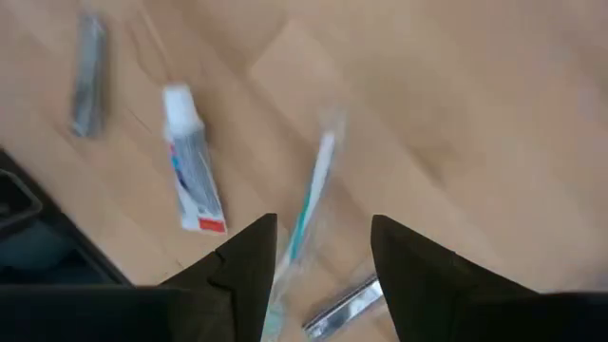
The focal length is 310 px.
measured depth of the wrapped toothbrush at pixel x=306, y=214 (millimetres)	201
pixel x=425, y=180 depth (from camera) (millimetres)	179
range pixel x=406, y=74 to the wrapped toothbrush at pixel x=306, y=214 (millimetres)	102
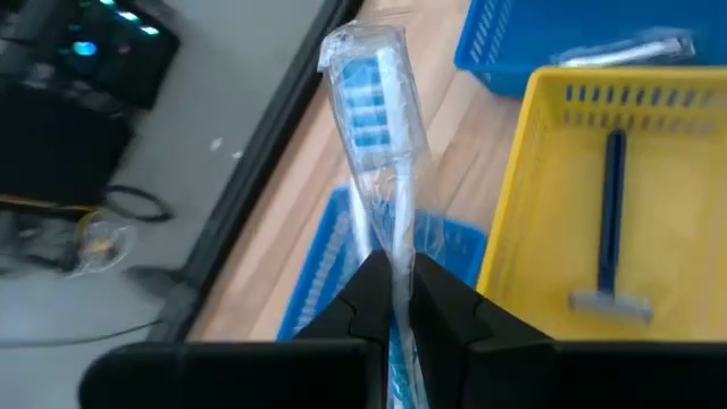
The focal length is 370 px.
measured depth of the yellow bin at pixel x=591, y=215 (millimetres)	235
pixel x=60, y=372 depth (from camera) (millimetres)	1733
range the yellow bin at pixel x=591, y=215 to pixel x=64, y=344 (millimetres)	2531
